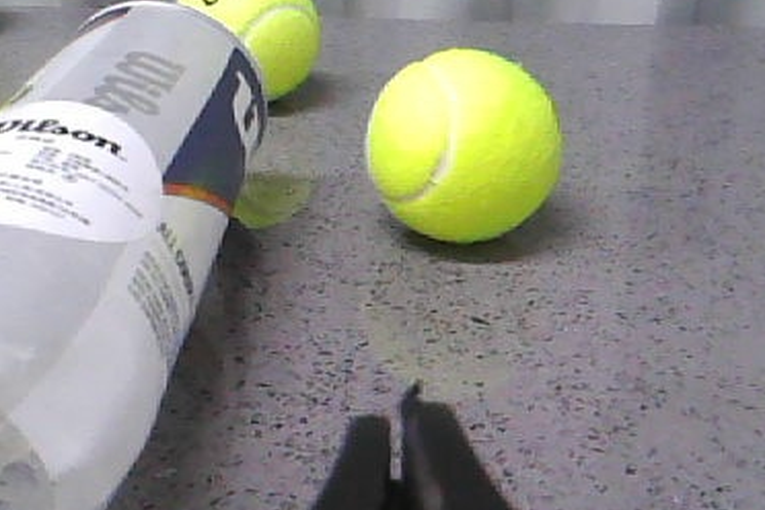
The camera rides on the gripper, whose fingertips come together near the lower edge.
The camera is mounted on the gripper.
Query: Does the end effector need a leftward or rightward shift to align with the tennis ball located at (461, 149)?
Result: Right.
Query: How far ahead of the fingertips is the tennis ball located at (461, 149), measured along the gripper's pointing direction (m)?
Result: That'd be 0.212 metres.
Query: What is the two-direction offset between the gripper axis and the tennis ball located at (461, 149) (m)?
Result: Move 0.020 metres right and 0.025 metres down.
